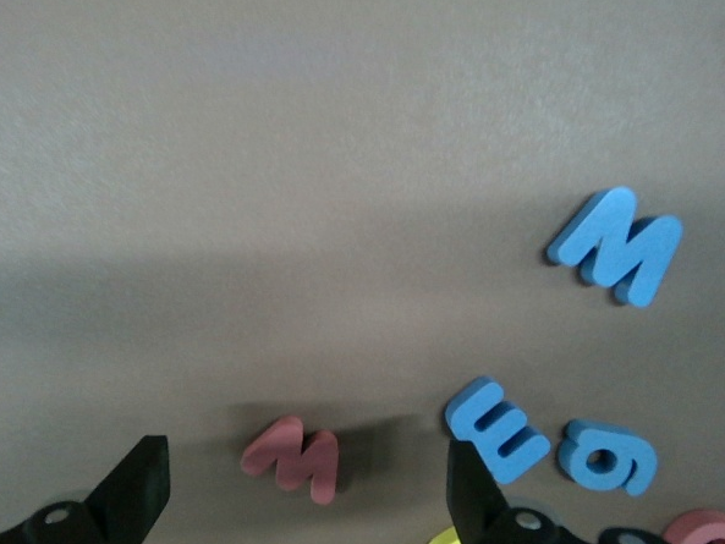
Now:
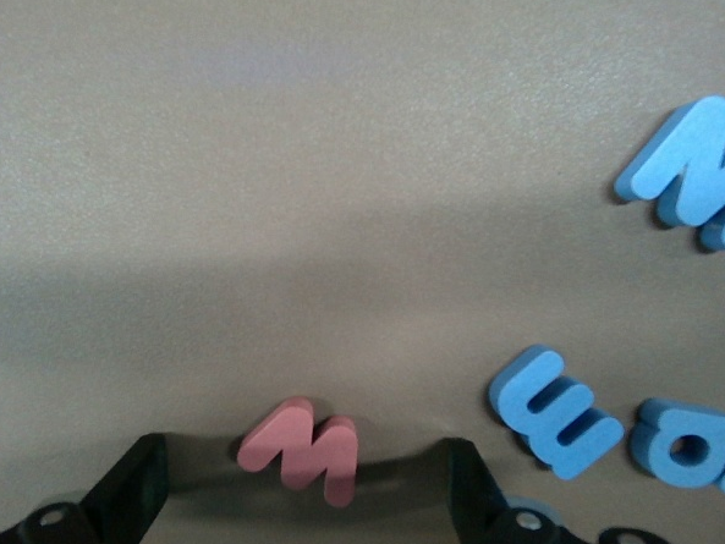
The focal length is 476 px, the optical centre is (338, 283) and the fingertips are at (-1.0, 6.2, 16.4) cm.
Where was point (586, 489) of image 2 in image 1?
[520, 492]
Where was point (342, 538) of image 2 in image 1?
[325, 528]
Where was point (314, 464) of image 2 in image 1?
[303, 470]
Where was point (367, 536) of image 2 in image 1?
[345, 526]
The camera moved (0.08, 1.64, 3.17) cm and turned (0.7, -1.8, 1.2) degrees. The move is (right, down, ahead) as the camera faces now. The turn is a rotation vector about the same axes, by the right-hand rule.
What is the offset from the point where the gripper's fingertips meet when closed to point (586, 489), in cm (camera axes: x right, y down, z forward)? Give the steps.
Same point in image 1: (520, 492)
Lens distortion: small
Corrected for the turn = (520, 492) rotated by (-0.7, 1.8, -1.2) degrees = (543, 498)
Shift in x = 543 - 586 = -43 px
Pixels from centre = 543 - 338 = 205 px
Depth = (focal length * move right - pixels from centre * move ahead) / shift = (476 * 0.08 - 205 * 3.17) / (-43) = (38.08 - 649.85) / (-43) = -611.77 / (-43) = 14.2 cm
Right of the camera = (x - centre x) * depth / focal length = (586 - 338) * 14.2 / 476 = 7.4 cm
Down from the camera = (y - centre y) * depth / focal length = (489 - 283) * 14.2 / 476 = 6.1 cm
From the fingertips = (right, down, depth) - fingertips = (7.4, 6.1, 14.2) - (-1.0, 6.2, 16.4) = (8.4, -0.1, -2.2) cm
Between the fingers? no
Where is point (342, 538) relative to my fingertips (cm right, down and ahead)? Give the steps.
Same point in image 1: (325, 528)
Lens distortion: small
Corrected for the turn = (325, 528) rotated by (-0.7, 1.8, -1.2) degrees = (345, 535)
Shift in x = 345 - 342 = 3 px, too small to triangulate
Depth: about 14.7 cm
Right of the camera = (x - centre x) * depth / focal length = (342 - 338) * 14.7 / 476 = 0.1 cm
Down from the camera = (y - centre y) * depth / focal length = (538 - 283) * 14.7 / 476 = 7.9 cm
From the fingertips = (right, down, depth) - fingertips = (0.1, 7.9, 14.7) - (-1.0, 6.2, 16.4) = (1.1, 1.7, -1.7) cm
Between the fingers? maybe
